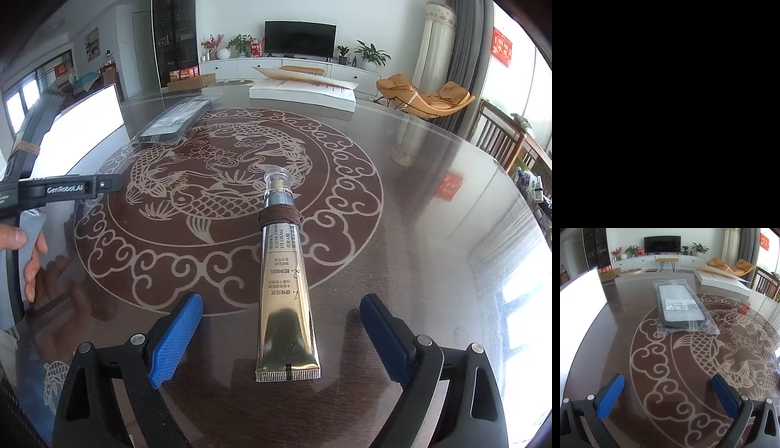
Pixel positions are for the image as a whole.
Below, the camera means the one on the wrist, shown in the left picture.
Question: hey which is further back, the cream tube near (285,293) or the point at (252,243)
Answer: Farther: the point at (252,243)

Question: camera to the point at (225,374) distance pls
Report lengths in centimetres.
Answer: That's 9.0 centimetres.

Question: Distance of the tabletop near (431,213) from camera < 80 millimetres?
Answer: No

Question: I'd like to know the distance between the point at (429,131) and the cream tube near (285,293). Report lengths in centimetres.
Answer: 47.5 centimetres or so.

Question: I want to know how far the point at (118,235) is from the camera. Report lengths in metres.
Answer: Roughly 0.148 metres from the viewpoint.

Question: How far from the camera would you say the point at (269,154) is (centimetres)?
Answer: It's roughly 22.4 centimetres from the lens.

